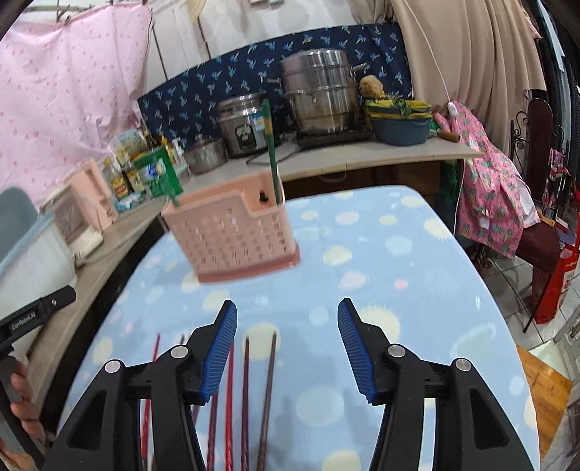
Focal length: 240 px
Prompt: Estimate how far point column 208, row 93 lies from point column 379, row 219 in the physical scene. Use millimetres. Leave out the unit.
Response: 1091

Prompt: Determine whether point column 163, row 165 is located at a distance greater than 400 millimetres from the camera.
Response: Yes.

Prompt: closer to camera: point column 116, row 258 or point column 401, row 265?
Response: point column 401, row 265

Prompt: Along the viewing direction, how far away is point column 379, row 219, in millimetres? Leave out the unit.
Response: 433

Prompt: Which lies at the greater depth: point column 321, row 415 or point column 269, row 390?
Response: point column 269, row 390

